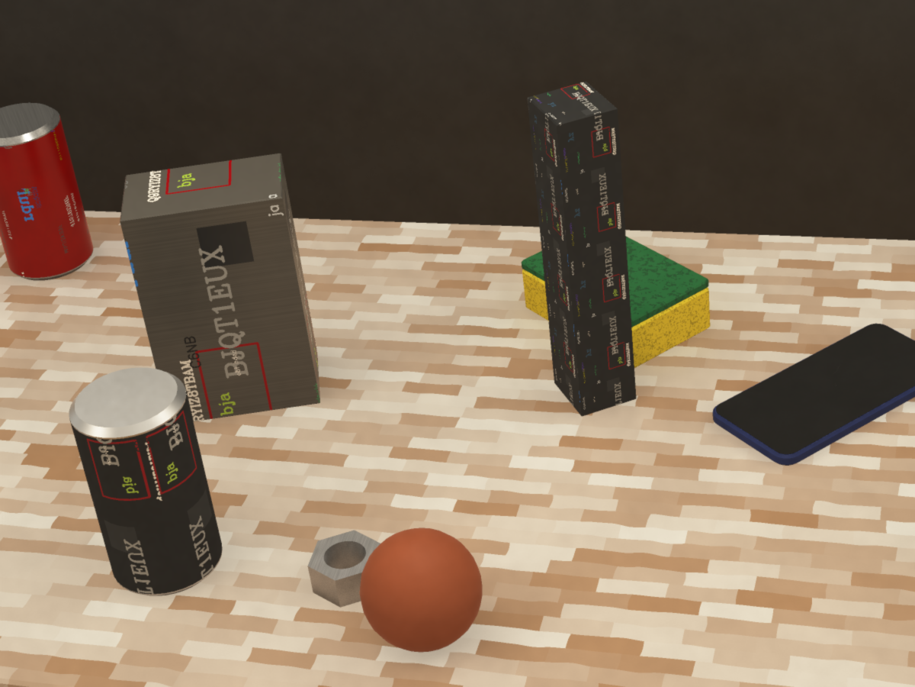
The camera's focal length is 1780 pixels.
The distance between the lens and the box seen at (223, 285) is 112.8 centimeters.
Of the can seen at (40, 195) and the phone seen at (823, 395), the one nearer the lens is the phone.
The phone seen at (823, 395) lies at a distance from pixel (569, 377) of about 16.0 centimeters.
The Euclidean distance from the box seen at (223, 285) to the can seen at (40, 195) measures 26.2 centimeters.
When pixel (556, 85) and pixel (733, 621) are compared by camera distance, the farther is pixel (556, 85).
